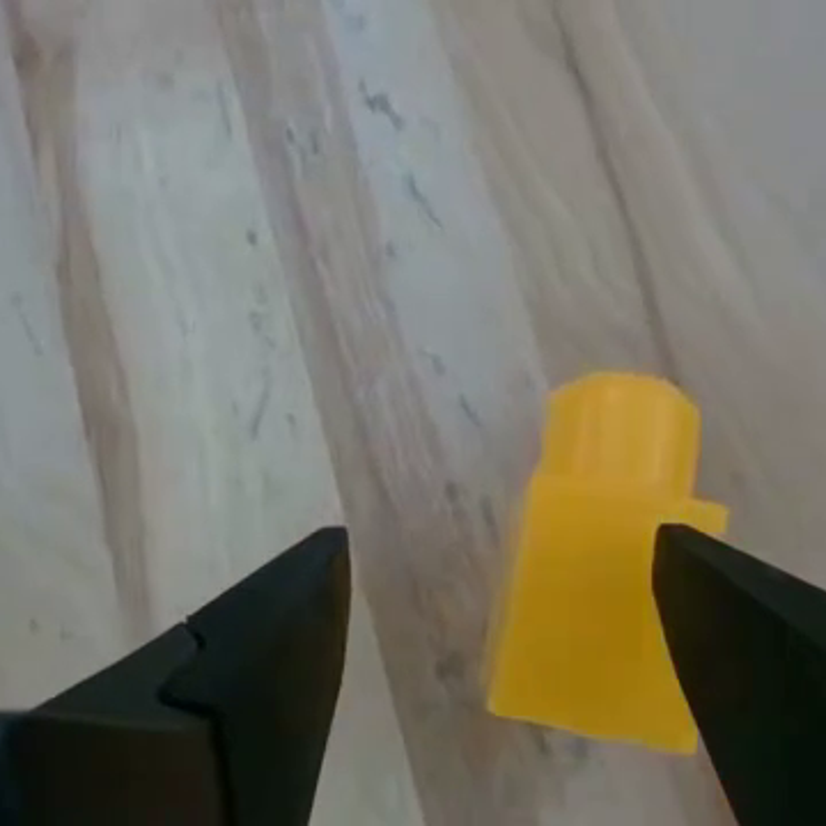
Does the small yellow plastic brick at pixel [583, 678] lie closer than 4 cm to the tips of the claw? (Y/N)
Y
